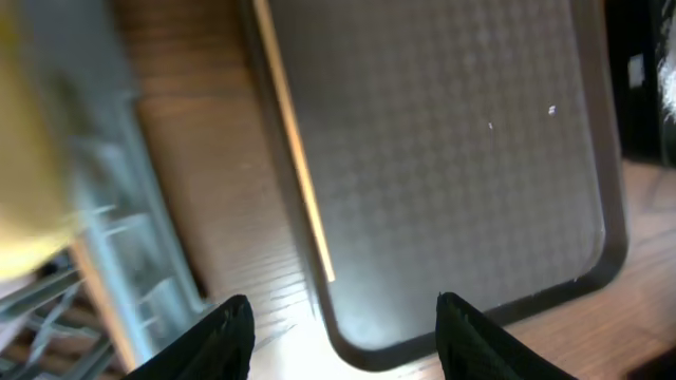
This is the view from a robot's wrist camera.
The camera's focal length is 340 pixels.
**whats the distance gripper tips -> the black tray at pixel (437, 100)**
It's 23.1 cm.

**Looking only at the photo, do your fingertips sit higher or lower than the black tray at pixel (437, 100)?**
In the photo, the fingertips appear lower than the black tray at pixel (437, 100).

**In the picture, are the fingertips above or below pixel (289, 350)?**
In the picture, the fingertips are above pixel (289, 350).

